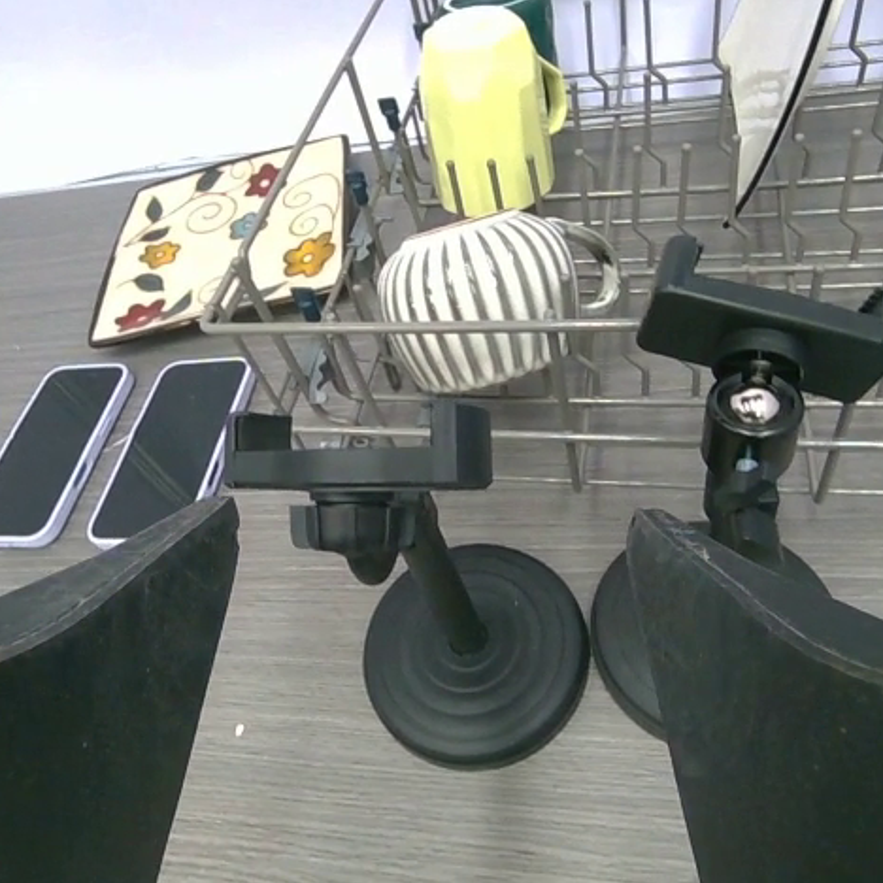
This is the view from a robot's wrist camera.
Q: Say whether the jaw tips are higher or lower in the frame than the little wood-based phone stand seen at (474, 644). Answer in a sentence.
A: The jaw tips are higher in the frame.
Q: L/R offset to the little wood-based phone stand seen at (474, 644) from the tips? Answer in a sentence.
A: Lining my fingers up with the little wood-based phone stand seen at (474, 644) takes a sideways move of 0.7 inches to the right.
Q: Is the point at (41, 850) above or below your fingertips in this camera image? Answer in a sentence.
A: The point at (41, 850) appears below the fingertips in the camera image.
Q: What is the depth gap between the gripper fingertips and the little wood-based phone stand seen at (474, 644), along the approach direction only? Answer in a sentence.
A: The approach-axis offset between the TCP and the little wood-based phone stand seen at (474, 644) is 2.6 inches.
